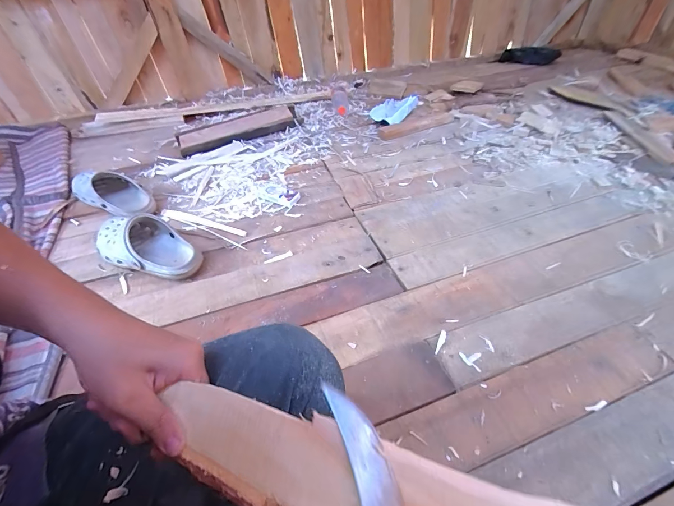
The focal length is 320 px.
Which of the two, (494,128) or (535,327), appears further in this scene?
(494,128)

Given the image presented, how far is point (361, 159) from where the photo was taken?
99.9 cm

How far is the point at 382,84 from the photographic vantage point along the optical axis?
4.450 feet

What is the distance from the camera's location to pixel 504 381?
1.611 feet

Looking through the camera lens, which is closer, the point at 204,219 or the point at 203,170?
the point at 204,219

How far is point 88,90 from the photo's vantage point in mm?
1194

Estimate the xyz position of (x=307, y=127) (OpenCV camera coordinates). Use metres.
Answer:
(-0.105, -0.450, 1.157)

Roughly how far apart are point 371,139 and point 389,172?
209 millimetres

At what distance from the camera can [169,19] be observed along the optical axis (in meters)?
1.140

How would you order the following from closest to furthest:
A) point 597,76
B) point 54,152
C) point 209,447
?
1. point 209,447
2. point 54,152
3. point 597,76

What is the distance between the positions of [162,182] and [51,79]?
0.680m

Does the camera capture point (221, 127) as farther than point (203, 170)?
Yes

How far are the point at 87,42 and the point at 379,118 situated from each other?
1.050m

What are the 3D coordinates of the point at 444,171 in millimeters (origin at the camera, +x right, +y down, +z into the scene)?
(308, -232, 928)

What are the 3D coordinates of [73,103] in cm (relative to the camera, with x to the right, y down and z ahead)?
(-97.5, -55.2, 119.6)

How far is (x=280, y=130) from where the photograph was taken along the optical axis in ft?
3.683

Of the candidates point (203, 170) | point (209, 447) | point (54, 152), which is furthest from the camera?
point (54, 152)

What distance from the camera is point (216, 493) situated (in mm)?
223

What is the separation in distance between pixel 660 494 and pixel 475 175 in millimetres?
722

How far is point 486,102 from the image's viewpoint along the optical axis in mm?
1226

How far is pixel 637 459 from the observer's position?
0.409 meters

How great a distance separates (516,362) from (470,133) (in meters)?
0.813

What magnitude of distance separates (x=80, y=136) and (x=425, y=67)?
4.755ft
